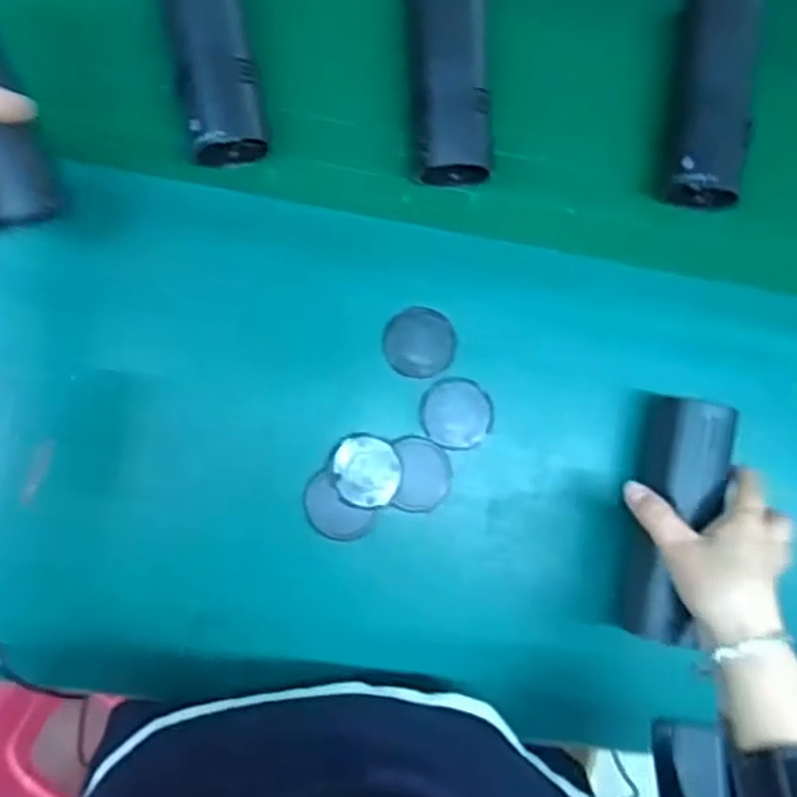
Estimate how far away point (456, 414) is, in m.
0.543
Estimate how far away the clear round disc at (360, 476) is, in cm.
53.5
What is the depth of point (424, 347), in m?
0.544
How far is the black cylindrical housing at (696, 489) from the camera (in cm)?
52.9
